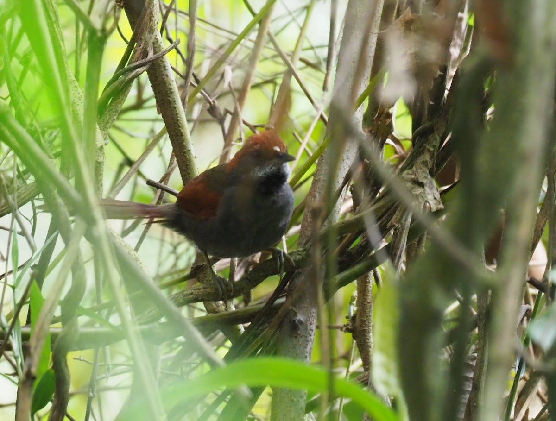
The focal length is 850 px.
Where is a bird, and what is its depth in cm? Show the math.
Pixel: (227, 201)
Edges: (107, 217), (289, 184)
Apparent span = √((289 - 107)² + (217 - 184)²) = 185 px
Real span ≈ 12.0 cm
Depth = focal length · real span / apparent span = 850 · 12.0 / 185 = 55.1 cm
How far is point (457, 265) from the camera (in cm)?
26.1
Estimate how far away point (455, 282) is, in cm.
26.4
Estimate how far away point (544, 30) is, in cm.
26.1
